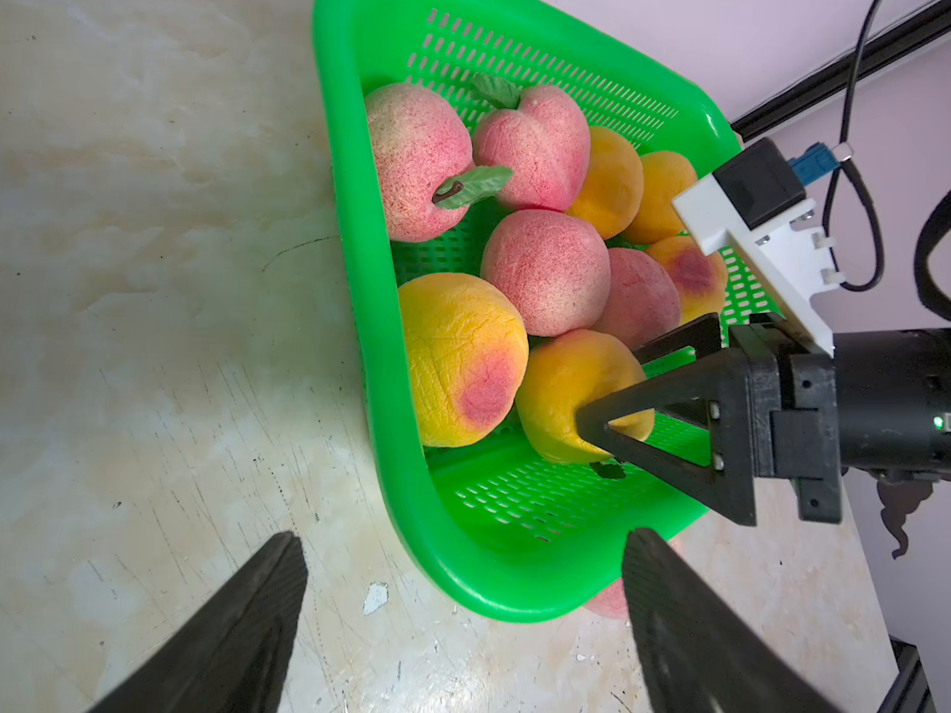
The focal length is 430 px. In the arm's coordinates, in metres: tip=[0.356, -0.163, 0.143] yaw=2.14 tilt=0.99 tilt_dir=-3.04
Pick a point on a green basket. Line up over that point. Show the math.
Green basket: at (515, 527)
Going straight down, the gripper lands at: (299, 526)
Error right in the picture: about 0.072 m
Error up in the picture: about 0.001 m
Picture right, in the arm's axes = (cos(yaw), sin(yaw)) = (cos(2.14), sin(2.14)) = (-0.539, 0.842)
Picture up, in the arm's axes = (-sin(yaw), cos(yaw)) = (-0.842, -0.539)
Move = error right * picture right + error up * picture up = 0.072 * (-0.539, 0.842) + 0.001 * (-0.842, -0.539) = (-0.040, 0.060) m
Target = tip + move = (0.356, -0.163) + (-0.040, 0.060) = (0.316, -0.103) m
Length of the move = sqrt((-0.040)^2 + 0.060^2) = 0.072 m
Lined up already (within 0.02 m)? 0.072 >= 0.02, so no
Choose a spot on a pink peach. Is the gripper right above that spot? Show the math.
Pink peach: at (545, 252)
Going straight down, the gripper lands at: (299, 526)
Error right in the picture: about 0.091 m
Error up in the picture: about 0.124 m
Picture right, in the arm's axes = (cos(yaw), sin(yaw)) = (cos(2.14), sin(2.14)) = (-0.539, 0.842)
Picture up, in the arm's axes = (-sin(yaw), cos(yaw)) = (-0.842, -0.539)
Move = error right * picture right + error up * picture up = 0.091 * (-0.539, 0.842) + 0.124 * (-0.842, -0.539) = (-0.153, 0.010) m
Target = tip + move = (0.356, -0.163) + (-0.153, 0.010) = (0.203, -0.153) m
Length of the move = sqrt((-0.153)^2 + 0.010^2) = 0.153 m
Lined up (within 0.02 m)? 0.153 >= 0.02, so no
